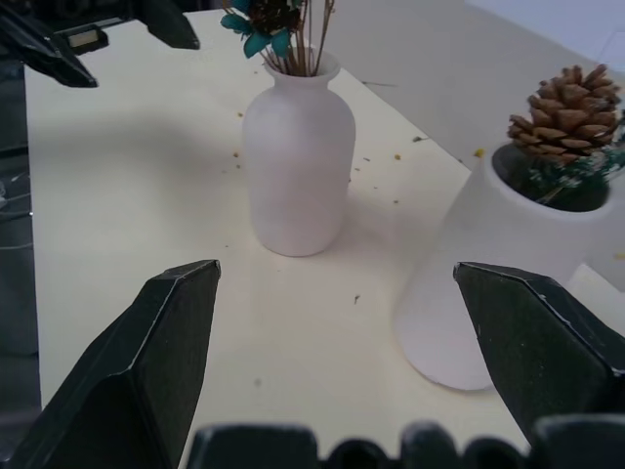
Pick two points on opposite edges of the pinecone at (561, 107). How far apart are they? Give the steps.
Physical size ≈ 3.5 cm
Endpoints: (546, 81), (588, 154)
Apparent size = sqrt((588 - 546)^2 + (154 - 81)^2) = 84 px
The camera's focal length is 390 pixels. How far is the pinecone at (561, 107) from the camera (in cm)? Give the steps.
Distance from the camera = focal length * physical size / apparent size = 390 * 3.5 / 84 = 16.2 cm
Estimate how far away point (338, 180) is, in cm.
26.8
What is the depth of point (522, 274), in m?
0.082
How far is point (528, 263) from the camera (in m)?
0.171
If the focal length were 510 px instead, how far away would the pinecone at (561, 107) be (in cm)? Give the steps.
Distance from the camera = focal length * physical size / apparent size = 510 * 3.5 / 84 = 21.2 cm
